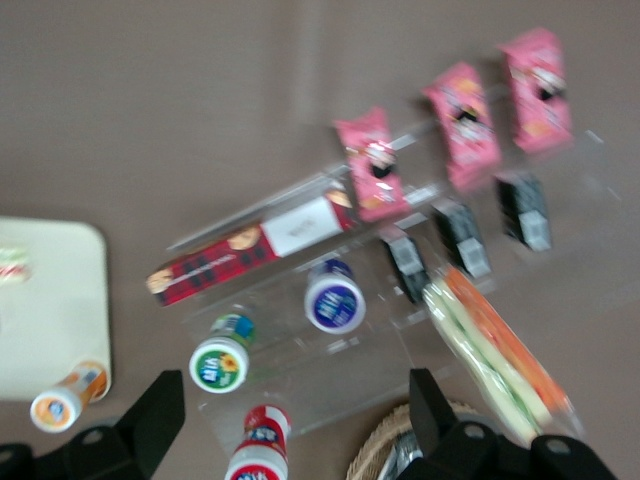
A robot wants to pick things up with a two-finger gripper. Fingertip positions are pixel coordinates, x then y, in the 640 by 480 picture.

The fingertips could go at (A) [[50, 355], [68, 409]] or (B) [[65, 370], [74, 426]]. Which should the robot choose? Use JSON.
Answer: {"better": "B", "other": "finger_hits_object"}

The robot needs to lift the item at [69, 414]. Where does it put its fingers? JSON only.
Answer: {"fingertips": [[46, 379], [89, 416]]}

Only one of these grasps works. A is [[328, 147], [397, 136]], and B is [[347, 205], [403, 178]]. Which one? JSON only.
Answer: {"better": "A", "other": "blocked"}

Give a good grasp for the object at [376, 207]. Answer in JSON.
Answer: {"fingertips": [[336, 157], [394, 141]]}

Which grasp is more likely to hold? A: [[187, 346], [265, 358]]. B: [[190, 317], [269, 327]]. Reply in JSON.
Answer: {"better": "A", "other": "slips"}

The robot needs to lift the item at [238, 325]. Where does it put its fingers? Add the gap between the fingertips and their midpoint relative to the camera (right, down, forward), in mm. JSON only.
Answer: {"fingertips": [[191, 339], [258, 369]], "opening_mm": 78, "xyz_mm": [-106, 122, 413]}

